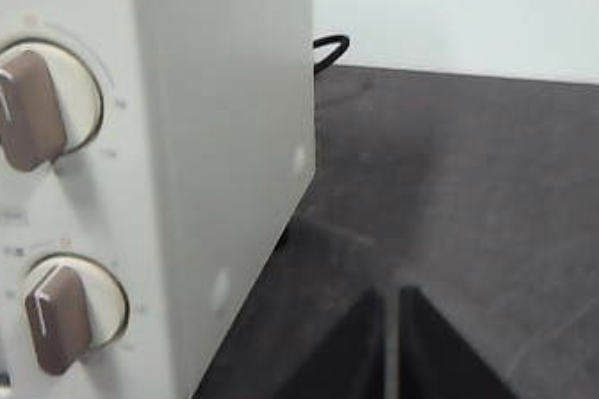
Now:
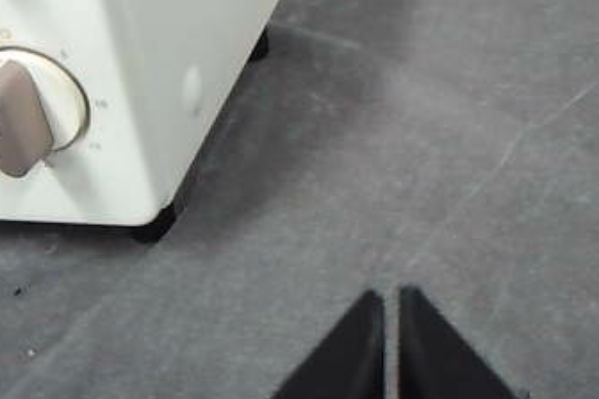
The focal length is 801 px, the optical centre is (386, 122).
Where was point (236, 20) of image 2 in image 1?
[264, 220]
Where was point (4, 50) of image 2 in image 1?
[60, 256]
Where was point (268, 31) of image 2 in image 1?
[289, 224]
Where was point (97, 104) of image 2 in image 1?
[136, 309]
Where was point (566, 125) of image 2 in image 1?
[568, 342]
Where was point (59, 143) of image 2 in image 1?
[96, 342]
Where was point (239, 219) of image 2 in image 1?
out of view
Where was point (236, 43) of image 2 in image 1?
[261, 241]
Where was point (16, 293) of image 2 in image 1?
out of view
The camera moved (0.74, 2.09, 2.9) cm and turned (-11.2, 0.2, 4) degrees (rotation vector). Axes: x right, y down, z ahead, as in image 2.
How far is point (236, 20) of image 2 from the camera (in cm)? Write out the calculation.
Match in image 1: (264, 220)
Lens distortion: small
With the camera's turn undone = (264, 220) rotated by (11.2, -0.2, -4) degrees = (263, 71)
Shift in y = 71 − 20 = 51 px
Pixels from centre = 71 − 122 = -51 px
Depth = (focal length × move down − pixels from centre × move ahead) / shift = (801 × 2.09 − (-51) × 2.9) / 51 = (1674.09 − (-147.9)) / 51 = 1821.99 / 51 = 35.7 cm
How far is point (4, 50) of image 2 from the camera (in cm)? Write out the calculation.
Match in image 1: (60, 256)
Lens distortion: small
With the camera's turn undone = (60, 256) rotated by (11.2, -0.2, -4) degrees = (67, 120)
Shift in y = 120 − 50 = 70 px
Pixels from centre = 120 − 122 = -2 px
Depth = (focal length × move down − pixels from centre × move ahead) / shift = (801 × 2.09 − (-2) × 2.9) / 70 = (1674.09 − (-5.8)) / 70 = 1679.89 / 70 = 24.0 cm
